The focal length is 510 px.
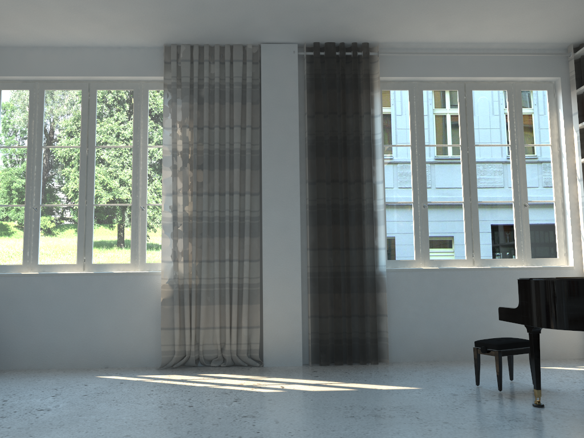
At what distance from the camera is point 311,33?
499 cm

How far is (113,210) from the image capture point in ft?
16.9

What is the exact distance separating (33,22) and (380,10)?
10.5 feet

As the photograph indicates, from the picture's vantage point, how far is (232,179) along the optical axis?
5.07 meters

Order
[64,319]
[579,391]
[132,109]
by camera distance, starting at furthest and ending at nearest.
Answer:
[132,109], [64,319], [579,391]

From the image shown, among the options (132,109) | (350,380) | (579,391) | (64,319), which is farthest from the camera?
(132,109)

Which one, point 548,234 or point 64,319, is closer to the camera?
point 64,319

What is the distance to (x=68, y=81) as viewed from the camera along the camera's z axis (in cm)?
528

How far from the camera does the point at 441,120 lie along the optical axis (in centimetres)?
537

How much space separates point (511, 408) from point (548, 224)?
107 inches

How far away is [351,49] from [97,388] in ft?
13.1

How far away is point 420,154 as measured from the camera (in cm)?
532

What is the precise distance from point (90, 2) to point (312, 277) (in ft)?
10.5

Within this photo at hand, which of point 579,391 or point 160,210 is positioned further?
point 160,210

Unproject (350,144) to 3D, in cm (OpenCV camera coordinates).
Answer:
(60, -83, 519)

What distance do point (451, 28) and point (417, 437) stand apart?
388cm

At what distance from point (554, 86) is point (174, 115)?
160 inches

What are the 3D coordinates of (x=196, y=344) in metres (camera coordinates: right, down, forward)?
(-0.92, 1.15, 4.88)

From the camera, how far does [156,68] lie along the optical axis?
5.21 m

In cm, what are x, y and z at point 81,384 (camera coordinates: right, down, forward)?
(-172, 130, 414)

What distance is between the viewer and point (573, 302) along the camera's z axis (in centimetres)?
289

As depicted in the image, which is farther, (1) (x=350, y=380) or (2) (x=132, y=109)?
(2) (x=132, y=109)

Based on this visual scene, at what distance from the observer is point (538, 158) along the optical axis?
17.6 ft
